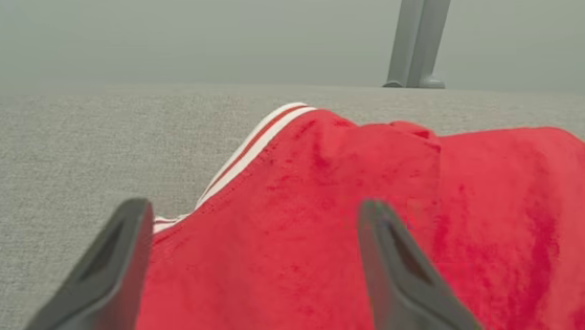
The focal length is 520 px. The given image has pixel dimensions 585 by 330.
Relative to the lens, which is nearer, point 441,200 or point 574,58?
point 441,200

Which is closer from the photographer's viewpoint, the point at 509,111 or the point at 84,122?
the point at 84,122

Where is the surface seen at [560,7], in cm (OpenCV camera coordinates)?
(37.4, -21.9, 75.7)

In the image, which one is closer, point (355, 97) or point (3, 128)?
point (3, 128)

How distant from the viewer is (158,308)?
200 mm

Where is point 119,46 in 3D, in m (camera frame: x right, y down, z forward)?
(-0.247, -0.170, 0.717)

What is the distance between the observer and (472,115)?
1.310 feet

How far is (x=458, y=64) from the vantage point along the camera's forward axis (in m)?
0.793

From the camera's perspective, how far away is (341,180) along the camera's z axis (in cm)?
23.2

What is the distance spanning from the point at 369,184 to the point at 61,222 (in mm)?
157

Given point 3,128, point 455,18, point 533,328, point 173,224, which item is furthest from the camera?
point 455,18

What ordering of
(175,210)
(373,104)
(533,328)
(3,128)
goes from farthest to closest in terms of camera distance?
(373,104), (3,128), (175,210), (533,328)

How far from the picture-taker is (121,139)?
0.329 meters

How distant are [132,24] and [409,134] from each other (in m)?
0.571

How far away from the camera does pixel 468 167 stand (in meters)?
0.265

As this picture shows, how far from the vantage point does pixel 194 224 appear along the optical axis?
0.739 feet

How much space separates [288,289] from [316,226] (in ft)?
0.104

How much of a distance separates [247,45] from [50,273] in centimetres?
56.0

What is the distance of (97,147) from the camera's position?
12.50 inches

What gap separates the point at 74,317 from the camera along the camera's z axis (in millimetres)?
71

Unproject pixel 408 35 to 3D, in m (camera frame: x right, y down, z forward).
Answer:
(0.164, -0.185, 0.755)

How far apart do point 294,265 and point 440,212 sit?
0.069m
